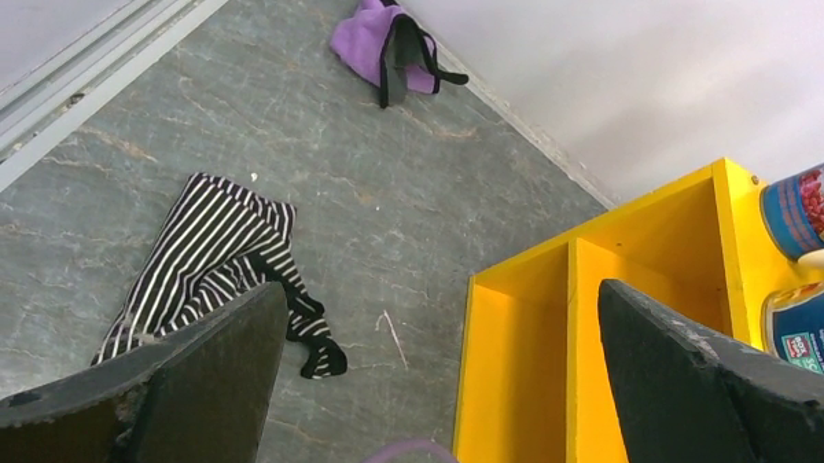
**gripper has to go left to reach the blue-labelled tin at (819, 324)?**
no

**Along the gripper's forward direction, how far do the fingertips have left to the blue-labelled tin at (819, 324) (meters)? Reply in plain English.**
Moving straight along its axis, the tool tip reaches the level of the blue-labelled tin at (819, 324) after 0.08 meters.

